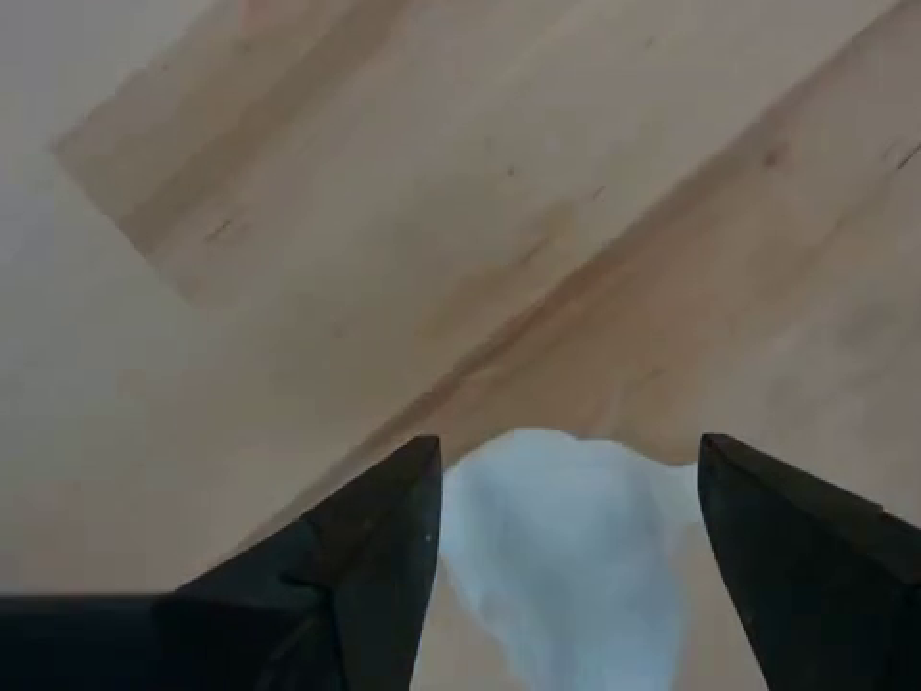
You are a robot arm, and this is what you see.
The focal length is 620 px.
would 5.3 centimetres of forward travel leave the gripper short of the whitish garlic bulb at pixel [561, 574] No
